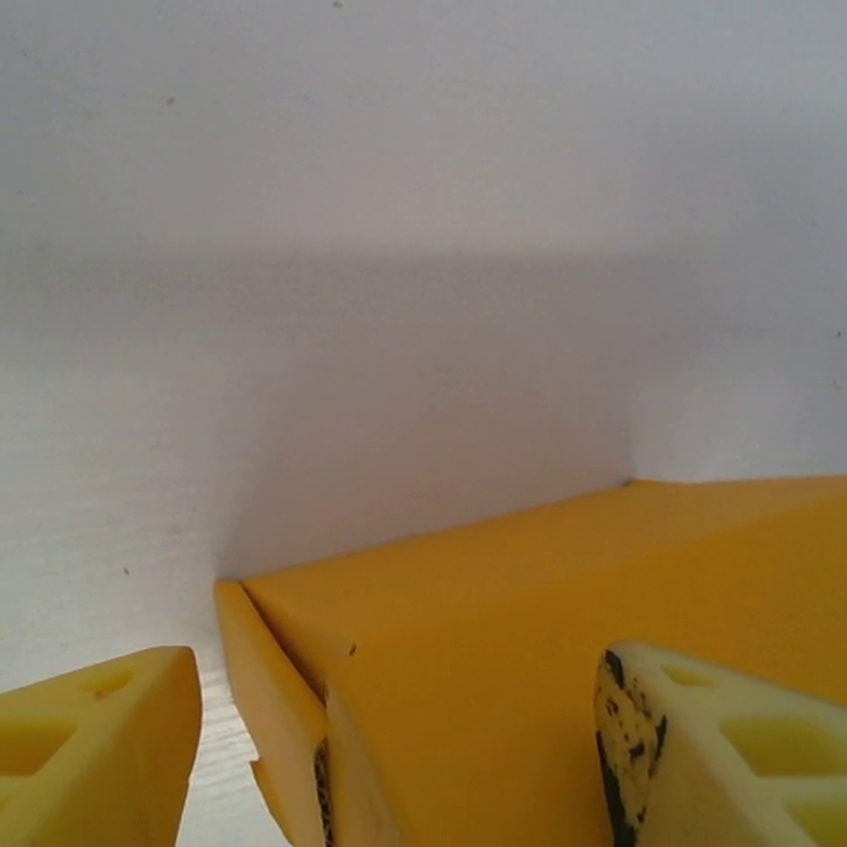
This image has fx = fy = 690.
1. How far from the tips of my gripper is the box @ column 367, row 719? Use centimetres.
about 0.7 cm
